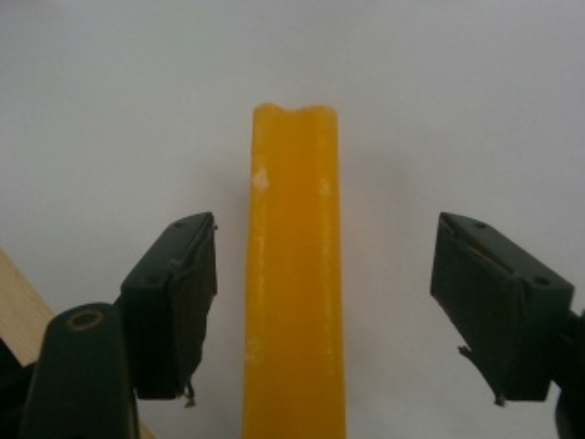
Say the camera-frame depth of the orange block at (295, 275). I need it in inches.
~4.6 inches
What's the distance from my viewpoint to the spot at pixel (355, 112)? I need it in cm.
~20.5 centimetres
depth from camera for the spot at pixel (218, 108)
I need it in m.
~0.208 metres
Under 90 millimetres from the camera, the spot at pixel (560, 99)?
Nope
